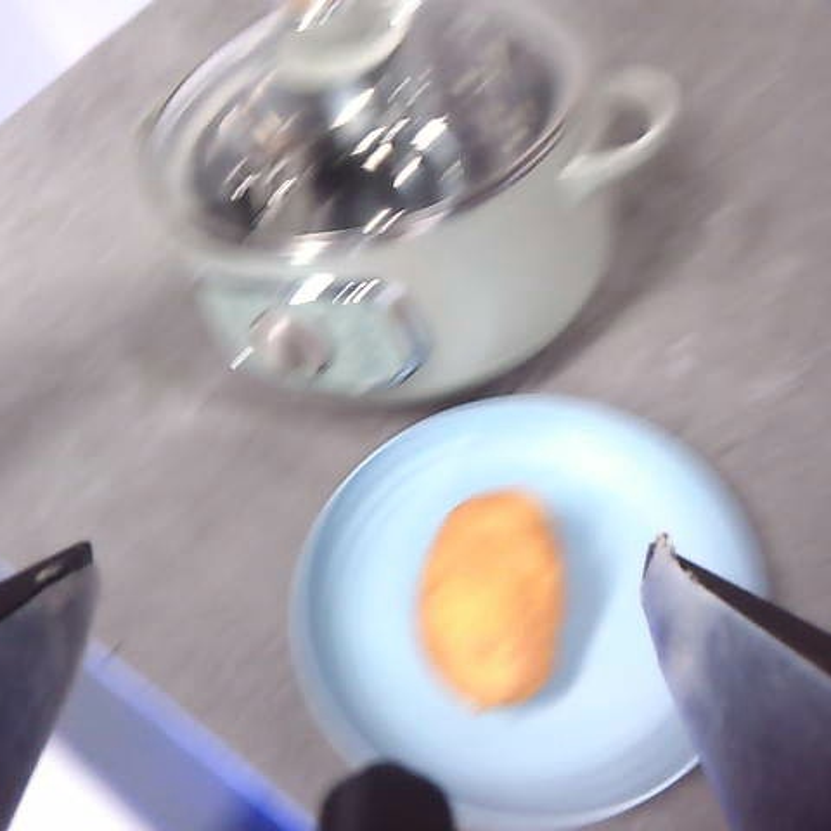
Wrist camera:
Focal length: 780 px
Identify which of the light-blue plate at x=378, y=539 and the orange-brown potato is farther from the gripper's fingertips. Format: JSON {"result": "light-blue plate"}
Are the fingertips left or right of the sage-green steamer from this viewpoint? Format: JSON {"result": "left"}
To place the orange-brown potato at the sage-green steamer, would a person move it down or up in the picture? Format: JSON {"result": "up"}
